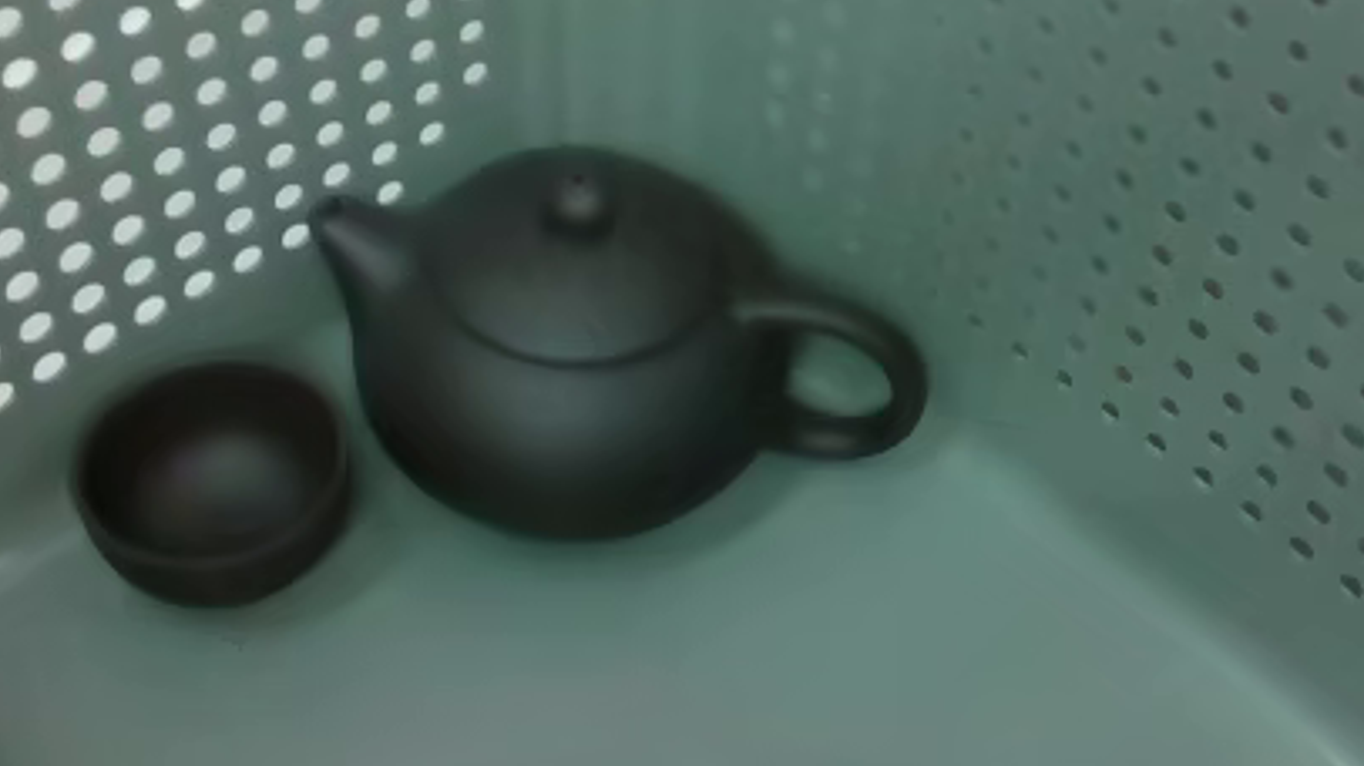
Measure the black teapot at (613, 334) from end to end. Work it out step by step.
Real size ≈ 8.3 cm
Edge pixels: (360, 395), (801, 290)
Apparent size = sqrt((801 - 360)^2 + (395 - 290)^2) = 453 px
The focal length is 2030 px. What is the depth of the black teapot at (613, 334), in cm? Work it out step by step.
Distance = focal length * real size / apparent size = 2030 * 8.3 / 453 = 37.2 cm
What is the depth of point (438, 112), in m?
0.389
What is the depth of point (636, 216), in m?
0.371
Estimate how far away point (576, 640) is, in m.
0.365
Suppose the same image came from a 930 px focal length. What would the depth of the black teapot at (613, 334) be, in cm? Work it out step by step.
Distance = focal length * real size / apparent size = 930 * 8.3 / 453 = 17.0 cm
